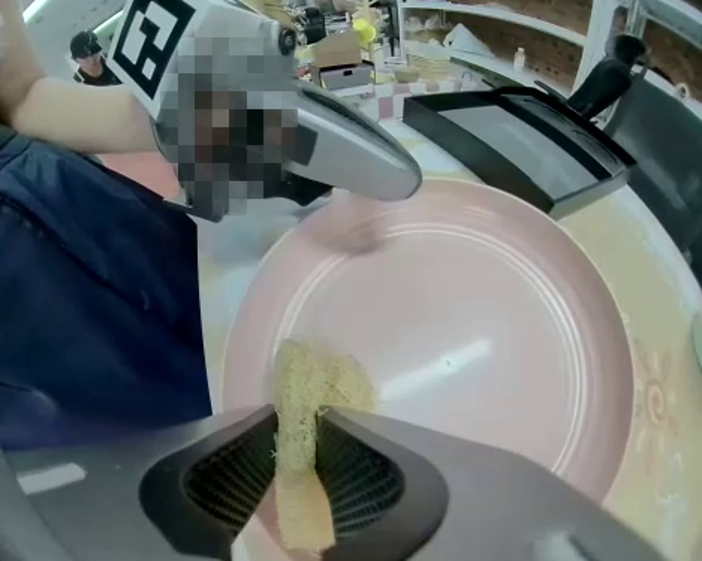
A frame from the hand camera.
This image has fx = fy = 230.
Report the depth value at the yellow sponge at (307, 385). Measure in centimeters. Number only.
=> 10.0
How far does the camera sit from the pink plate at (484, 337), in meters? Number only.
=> 0.139
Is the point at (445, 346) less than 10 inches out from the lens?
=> yes
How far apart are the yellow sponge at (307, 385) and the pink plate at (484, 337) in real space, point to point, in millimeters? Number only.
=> 114
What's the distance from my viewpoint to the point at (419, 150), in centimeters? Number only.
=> 24.9
